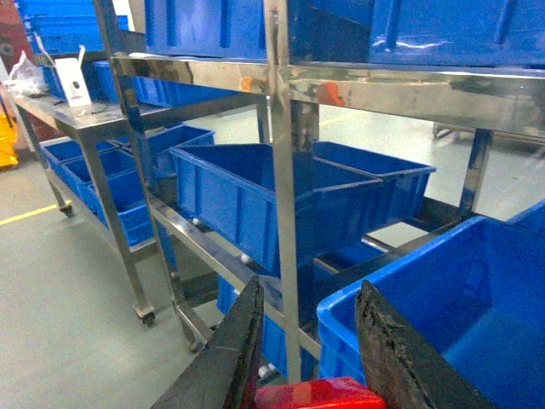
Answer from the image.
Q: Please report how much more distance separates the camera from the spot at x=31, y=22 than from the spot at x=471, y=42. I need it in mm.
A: 1289
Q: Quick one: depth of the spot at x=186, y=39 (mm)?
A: 674
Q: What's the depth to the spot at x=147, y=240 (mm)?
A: 1394
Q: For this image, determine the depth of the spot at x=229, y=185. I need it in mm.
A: 753
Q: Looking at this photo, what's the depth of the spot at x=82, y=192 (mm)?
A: 1710
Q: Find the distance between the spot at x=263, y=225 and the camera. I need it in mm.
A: 685
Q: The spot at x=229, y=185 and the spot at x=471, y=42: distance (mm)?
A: 541
